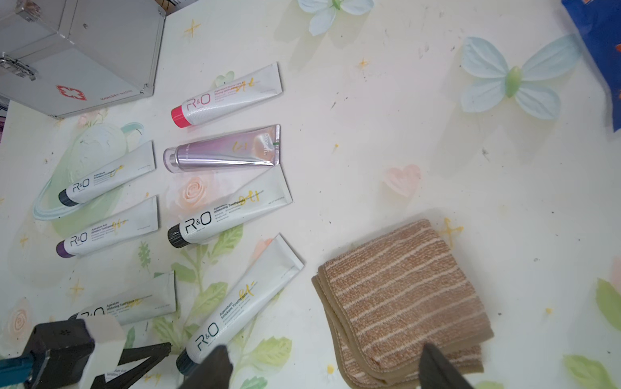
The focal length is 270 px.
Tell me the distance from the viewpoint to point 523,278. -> Approximately 22.2 cm
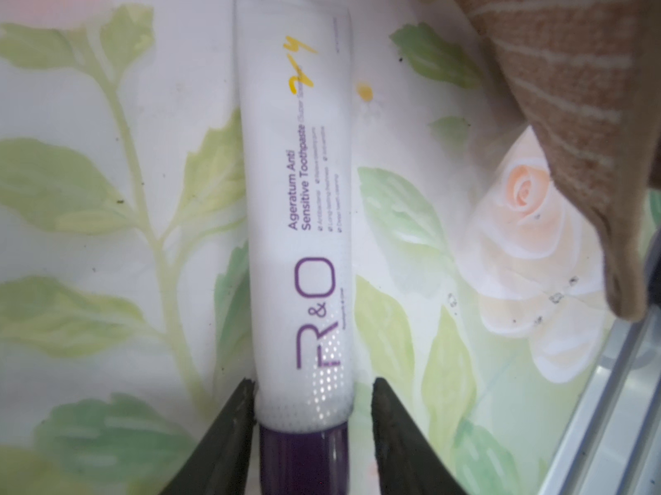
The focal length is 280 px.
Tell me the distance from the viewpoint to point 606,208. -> Approximately 8.3 cm
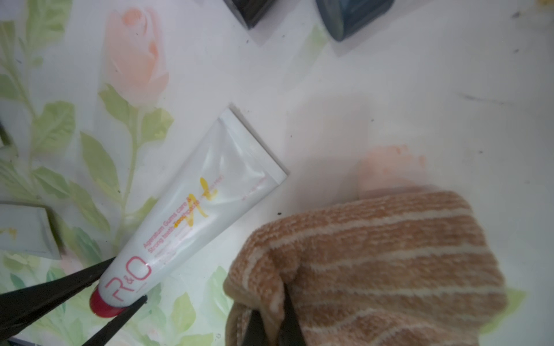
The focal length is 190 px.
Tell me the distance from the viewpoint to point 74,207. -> Approximately 16.0 cm
